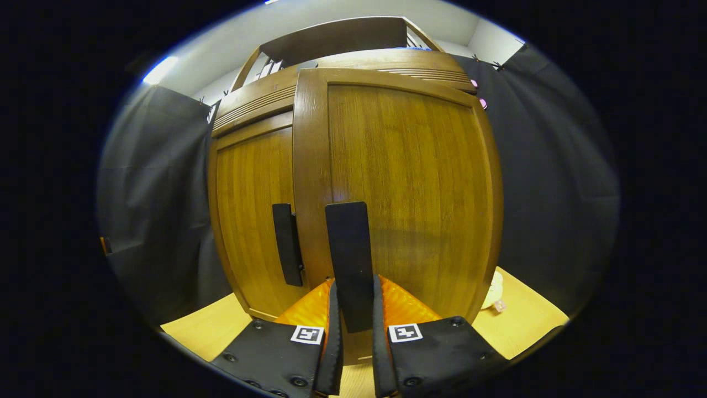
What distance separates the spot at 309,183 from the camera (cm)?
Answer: 15.8 cm
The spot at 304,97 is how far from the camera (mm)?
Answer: 148 mm
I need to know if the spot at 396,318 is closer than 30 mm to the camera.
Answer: no
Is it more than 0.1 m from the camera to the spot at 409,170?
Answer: yes
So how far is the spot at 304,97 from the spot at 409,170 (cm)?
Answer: 14.2 cm
